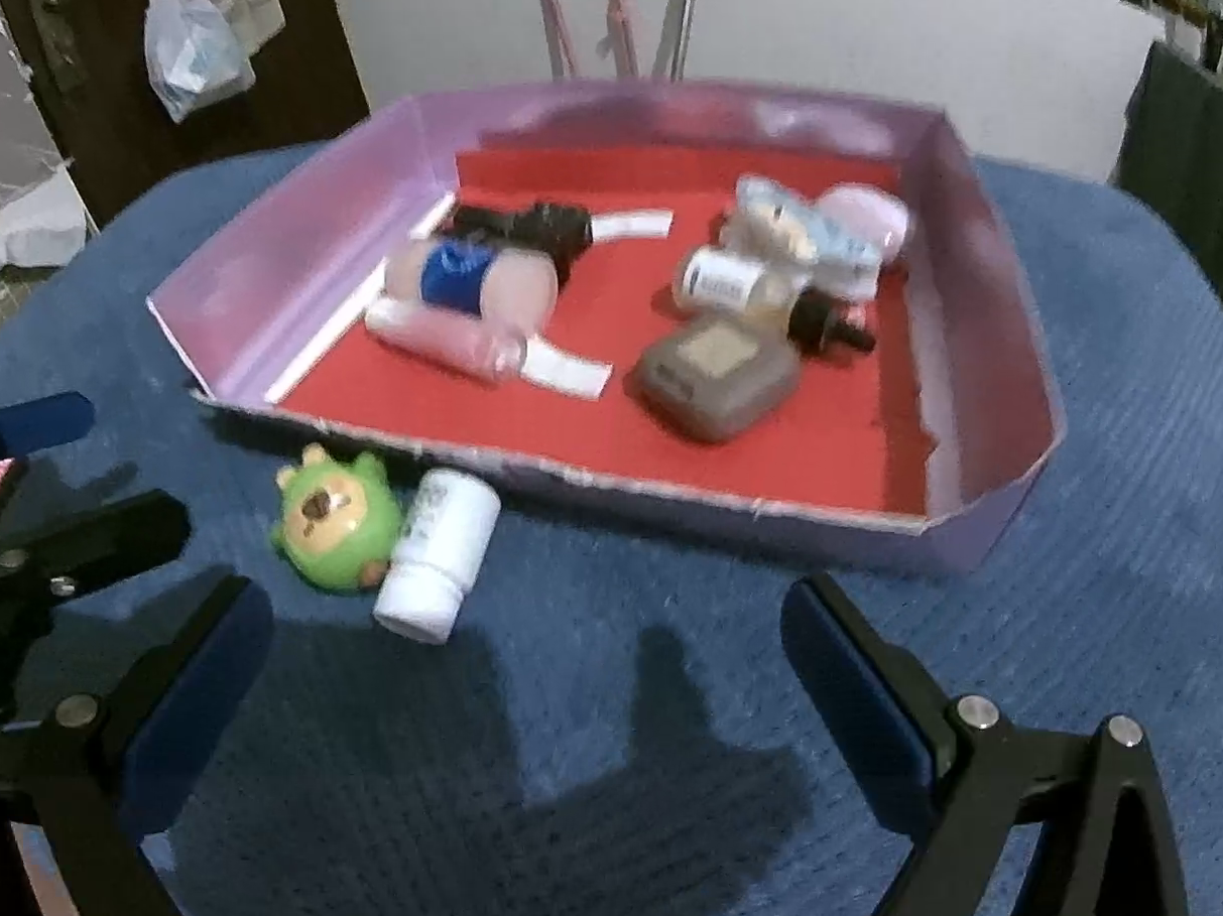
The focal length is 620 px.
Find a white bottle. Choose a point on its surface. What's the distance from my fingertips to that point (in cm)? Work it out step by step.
Where the fingertips would meet: pixel (530, 572), depth ≈ 12.9 cm
White bottle: pixel (453, 515), depth ≈ 17.4 cm
Forward = object depth − fingertip depth = 17.4 − 12.9 = 4.5 cm
Right of the fingertips ≈ -2.2 cm
Down from the fingertips ≈ -0.4 cm
Distance = √(forward² + right² + down²) = √(4.5² + (-2.2)² + (-0.4)²) = 5.0 cm
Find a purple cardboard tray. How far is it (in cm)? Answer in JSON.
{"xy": [284, 279], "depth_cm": 29.9}
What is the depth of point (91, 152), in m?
0.784
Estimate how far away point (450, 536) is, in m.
0.170
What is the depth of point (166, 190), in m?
0.571
